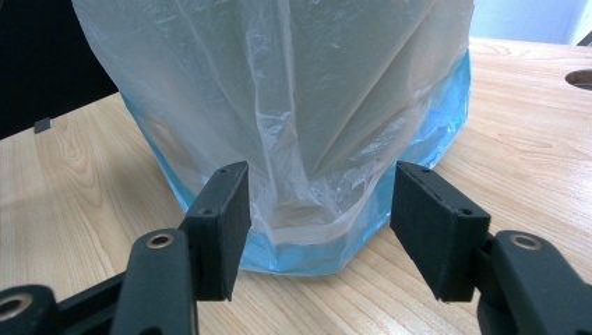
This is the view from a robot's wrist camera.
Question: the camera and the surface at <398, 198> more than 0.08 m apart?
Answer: yes

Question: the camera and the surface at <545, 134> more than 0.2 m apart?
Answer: yes

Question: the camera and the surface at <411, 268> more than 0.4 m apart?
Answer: no

